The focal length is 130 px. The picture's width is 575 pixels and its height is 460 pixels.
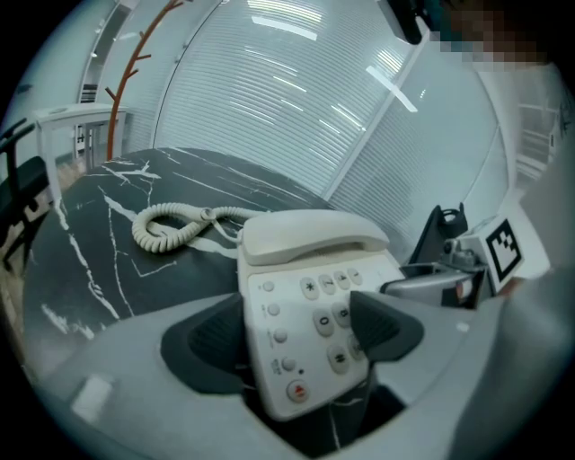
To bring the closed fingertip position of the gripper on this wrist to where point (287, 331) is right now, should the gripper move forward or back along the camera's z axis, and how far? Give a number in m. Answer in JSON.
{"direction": "back", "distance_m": 0.035}

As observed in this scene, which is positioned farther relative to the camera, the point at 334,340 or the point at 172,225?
the point at 172,225

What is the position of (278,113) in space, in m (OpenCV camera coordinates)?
(-0.057, -0.548, 0.527)

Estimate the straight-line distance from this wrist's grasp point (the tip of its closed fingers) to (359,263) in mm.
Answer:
63

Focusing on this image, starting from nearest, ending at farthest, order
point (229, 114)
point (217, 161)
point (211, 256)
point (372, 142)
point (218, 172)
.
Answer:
point (211, 256) → point (218, 172) → point (217, 161) → point (229, 114) → point (372, 142)

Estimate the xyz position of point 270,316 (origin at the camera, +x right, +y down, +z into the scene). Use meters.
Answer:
(-0.013, 0.058, 0.079)

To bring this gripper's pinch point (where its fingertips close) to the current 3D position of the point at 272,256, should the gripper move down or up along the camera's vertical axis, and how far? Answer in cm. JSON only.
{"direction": "up", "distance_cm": 3.3}

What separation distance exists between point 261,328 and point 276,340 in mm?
12

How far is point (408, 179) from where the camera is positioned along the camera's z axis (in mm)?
670

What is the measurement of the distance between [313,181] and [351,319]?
699mm

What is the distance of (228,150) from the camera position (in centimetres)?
60.5

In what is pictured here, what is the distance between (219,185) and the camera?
10.52 inches

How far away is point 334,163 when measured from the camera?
0.651 m

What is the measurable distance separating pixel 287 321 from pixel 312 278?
1.47 inches

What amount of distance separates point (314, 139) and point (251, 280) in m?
0.706

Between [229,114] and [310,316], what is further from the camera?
[229,114]

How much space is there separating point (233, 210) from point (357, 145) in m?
0.715

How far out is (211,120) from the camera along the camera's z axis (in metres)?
0.523

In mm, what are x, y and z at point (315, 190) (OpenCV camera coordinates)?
(141, -210, 722)

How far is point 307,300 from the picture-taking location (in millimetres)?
92

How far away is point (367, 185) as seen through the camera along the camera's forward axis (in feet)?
2.328

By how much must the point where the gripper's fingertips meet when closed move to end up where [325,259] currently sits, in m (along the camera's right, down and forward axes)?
(0.023, -0.027, 0.006)

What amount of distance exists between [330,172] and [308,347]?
0.740 m

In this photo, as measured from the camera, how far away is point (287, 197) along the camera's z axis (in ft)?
1.360

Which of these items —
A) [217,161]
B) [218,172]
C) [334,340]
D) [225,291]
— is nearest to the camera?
[334,340]

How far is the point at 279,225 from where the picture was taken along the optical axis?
10.8 cm

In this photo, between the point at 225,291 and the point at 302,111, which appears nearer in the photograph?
the point at 225,291
